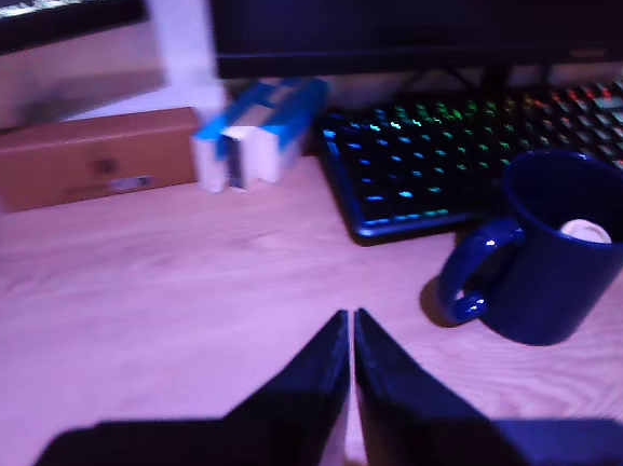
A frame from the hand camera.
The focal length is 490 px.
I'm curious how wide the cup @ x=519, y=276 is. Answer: approximately 7.5 cm
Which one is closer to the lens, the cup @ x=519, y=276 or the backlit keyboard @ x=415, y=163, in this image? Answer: the cup
